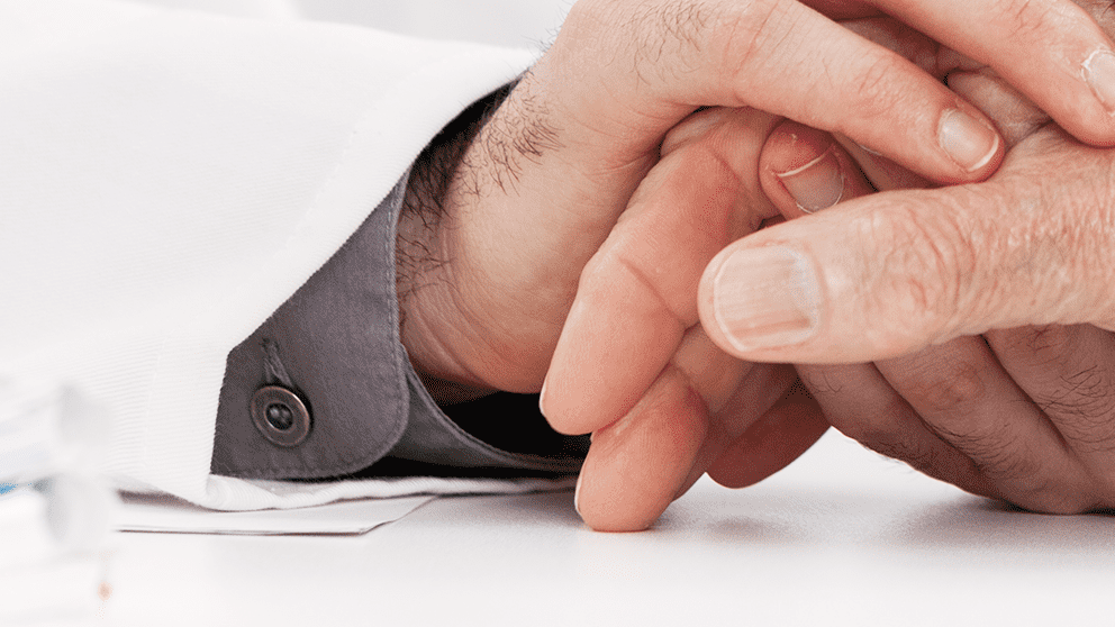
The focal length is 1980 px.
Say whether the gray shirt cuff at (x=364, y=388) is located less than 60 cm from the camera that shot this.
yes
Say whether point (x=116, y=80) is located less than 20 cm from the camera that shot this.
no
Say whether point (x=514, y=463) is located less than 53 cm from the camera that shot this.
yes
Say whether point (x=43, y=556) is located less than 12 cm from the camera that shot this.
no
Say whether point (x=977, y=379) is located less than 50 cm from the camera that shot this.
yes
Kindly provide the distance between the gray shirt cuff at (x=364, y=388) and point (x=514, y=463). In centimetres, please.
Approximately 3.4 cm.
